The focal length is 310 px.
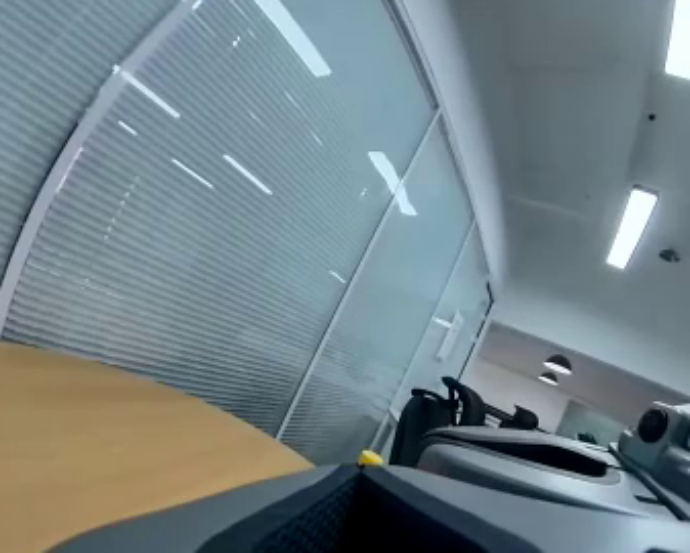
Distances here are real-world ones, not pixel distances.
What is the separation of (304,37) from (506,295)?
4.09 metres

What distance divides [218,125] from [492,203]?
2487 millimetres

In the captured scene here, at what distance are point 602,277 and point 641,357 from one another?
1233 mm

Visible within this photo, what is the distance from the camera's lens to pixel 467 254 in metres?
2.58

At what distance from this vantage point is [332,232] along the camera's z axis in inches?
49.44

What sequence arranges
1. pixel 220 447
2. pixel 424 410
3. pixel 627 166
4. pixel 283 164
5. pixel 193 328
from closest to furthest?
pixel 220 447 < pixel 424 410 < pixel 193 328 < pixel 283 164 < pixel 627 166

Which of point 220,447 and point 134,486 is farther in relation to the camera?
point 220,447

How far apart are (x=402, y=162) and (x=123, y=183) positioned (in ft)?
3.92

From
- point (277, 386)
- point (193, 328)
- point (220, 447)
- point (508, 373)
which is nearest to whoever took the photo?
point (220, 447)

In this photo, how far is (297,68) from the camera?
92.1 cm

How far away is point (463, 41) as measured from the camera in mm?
1581

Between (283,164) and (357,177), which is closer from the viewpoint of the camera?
(283,164)

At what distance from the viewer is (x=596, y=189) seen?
258.9cm

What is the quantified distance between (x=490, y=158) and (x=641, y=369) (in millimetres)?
3581

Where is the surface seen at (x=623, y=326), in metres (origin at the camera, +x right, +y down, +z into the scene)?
(3.788, 0.573, 3.278)

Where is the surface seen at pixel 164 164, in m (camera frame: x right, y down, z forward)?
(-0.460, -0.295, 0.729)

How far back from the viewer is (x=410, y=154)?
1.51 m

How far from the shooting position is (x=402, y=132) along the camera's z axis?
1.41 m

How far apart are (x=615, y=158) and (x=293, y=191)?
9.754ft

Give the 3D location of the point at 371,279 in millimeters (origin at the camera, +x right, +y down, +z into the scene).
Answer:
(132, 14, 1540)

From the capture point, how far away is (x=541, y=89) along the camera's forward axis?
2147 mm

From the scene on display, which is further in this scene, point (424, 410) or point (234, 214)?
point (234, 214)

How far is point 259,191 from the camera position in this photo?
0.96 meters
